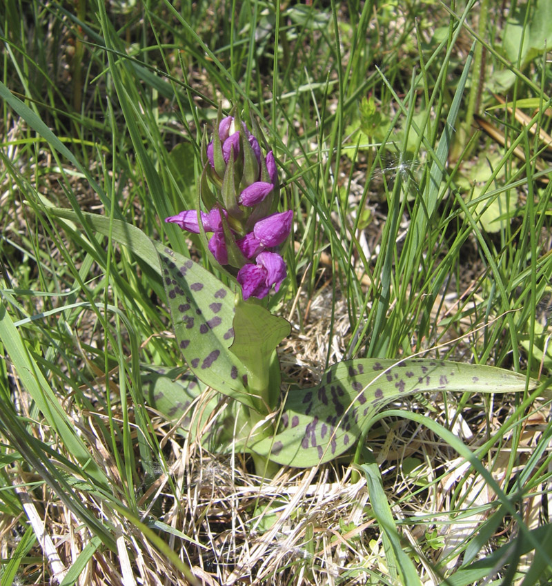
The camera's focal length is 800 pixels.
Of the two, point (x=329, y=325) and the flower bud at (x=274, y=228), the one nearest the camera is the flower bud at (x=274, y=228).
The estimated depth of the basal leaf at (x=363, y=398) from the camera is 0.25 metres.
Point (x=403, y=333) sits 0.28 metres from the camera.
